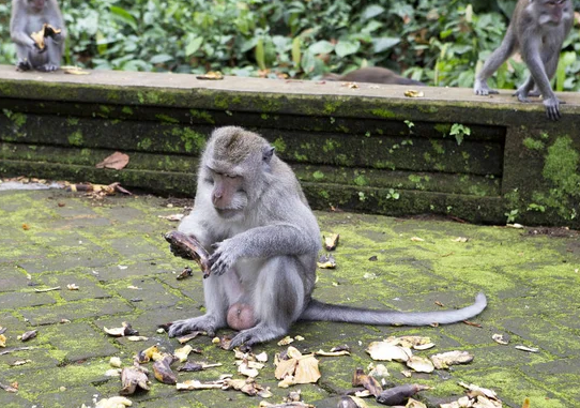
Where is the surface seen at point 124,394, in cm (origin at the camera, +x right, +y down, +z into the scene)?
(-65, 75, 377)

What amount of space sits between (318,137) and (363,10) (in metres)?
4.55

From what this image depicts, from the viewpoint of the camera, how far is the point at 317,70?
33.1 feet

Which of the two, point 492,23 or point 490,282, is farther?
point 492,23

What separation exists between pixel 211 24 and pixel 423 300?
249 inches

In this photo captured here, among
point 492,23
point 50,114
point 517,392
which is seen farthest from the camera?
point 492,23

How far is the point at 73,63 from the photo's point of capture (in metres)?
11.0

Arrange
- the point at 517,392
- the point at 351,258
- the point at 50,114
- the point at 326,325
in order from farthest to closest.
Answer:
the point at 50,114 → the point at 351,258 → the point at 326,325 → the point at 517,392

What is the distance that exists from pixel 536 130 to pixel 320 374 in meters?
3.27

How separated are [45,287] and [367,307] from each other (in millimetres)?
1747

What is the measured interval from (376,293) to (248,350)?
3.80 feet

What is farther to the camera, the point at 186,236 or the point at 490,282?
the point at 490,282

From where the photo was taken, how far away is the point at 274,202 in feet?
14.6

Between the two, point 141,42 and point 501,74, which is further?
point 141,42

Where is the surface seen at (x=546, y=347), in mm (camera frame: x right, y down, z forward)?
(1192, 667, 4449)

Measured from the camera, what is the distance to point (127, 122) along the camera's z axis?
24.4 feet

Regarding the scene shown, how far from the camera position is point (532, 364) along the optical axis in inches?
167

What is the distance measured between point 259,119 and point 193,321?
2.81 m

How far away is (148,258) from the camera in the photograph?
580cm

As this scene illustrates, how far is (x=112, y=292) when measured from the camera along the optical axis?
16.8 feet

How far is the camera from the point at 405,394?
3767 millimetres

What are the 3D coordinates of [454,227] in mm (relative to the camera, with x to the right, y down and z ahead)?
(1158, 166, 6733)

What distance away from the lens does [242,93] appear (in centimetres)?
703
